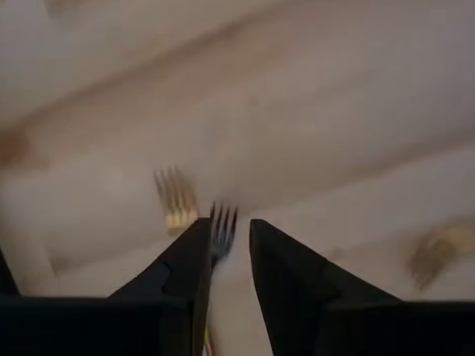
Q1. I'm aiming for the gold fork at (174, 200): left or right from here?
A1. left

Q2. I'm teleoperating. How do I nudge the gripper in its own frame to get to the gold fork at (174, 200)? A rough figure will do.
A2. 0.04 meters left, then 0.05 meters down, then 0.15 meters forward

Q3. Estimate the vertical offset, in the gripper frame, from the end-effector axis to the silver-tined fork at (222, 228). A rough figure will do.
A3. 0.07 meters down

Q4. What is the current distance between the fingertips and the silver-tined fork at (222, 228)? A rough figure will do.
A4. 0.16 meters

